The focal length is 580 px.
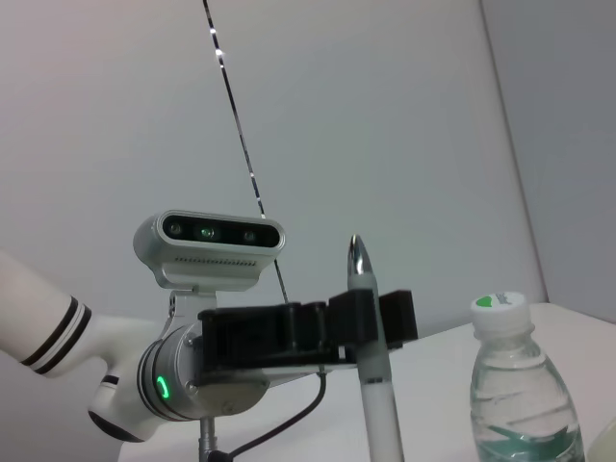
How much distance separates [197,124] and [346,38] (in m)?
0.224

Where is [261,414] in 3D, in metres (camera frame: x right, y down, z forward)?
(-0.063, 0.214, 0.690)

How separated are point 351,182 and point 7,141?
1.400 feet

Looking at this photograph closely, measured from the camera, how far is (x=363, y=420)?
611 millimetres

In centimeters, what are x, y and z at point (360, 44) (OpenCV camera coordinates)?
(6.0, -24.7, 76.8)

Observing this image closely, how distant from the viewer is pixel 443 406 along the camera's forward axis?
59.9 cm

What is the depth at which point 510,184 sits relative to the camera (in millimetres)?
803

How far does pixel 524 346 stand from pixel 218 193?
0.506 m

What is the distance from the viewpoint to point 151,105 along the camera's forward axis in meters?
0.733

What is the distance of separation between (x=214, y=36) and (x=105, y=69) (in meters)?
0.140

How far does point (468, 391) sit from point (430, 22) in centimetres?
47.2

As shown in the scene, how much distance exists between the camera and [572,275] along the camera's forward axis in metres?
0.745

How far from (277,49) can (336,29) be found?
0.081 m

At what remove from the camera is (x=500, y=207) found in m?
0.806

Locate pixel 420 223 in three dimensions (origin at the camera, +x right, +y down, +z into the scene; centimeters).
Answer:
(14.5, -1.2, 79.8)

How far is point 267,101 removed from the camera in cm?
75.8

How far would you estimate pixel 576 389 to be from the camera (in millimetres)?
567

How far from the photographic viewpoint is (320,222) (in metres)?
0.780
